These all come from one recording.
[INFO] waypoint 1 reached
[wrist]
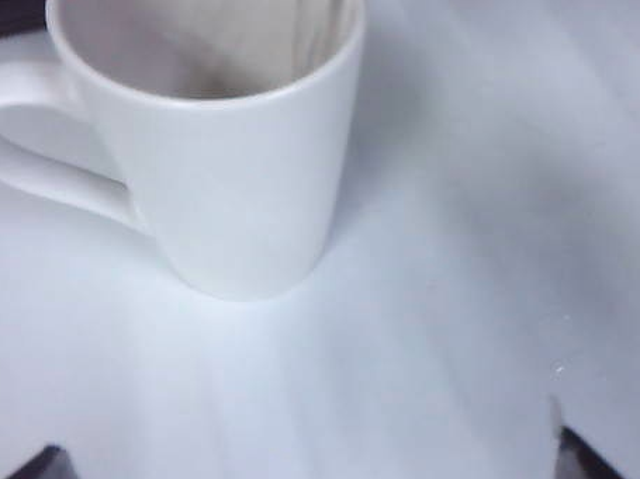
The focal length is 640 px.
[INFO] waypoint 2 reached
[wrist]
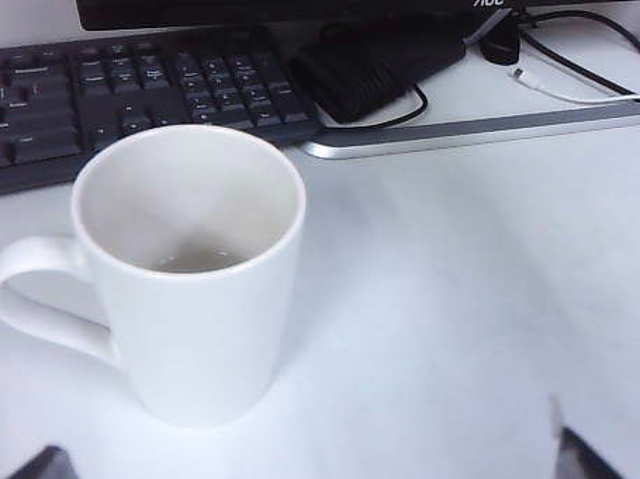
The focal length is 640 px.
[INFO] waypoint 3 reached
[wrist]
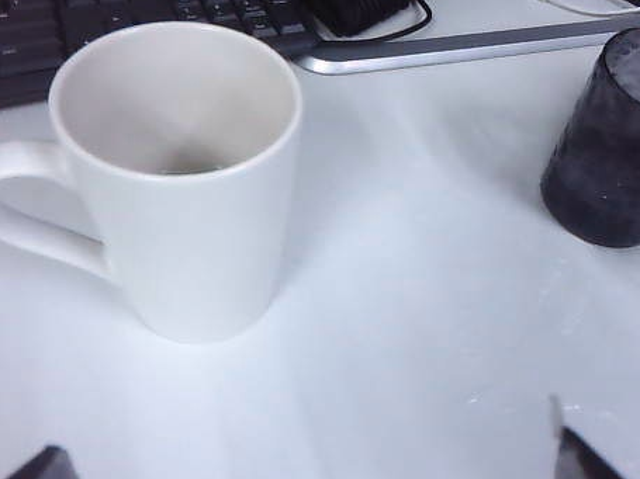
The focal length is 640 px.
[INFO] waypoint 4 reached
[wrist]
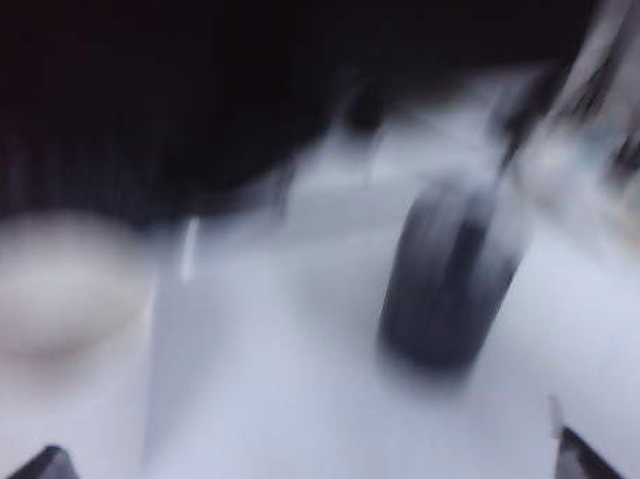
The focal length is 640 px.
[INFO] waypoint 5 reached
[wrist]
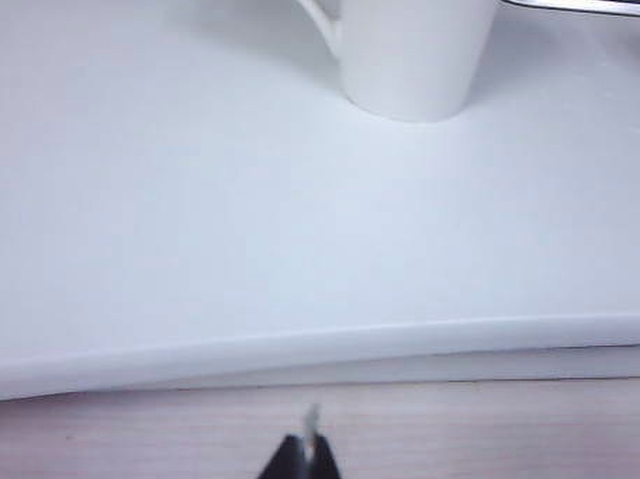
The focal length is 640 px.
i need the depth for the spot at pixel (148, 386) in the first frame 244 mm
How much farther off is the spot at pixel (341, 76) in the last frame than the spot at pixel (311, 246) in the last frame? 87 mm
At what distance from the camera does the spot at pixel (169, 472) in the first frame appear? 230 mm
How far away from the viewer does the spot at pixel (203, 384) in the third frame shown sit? 293 mm
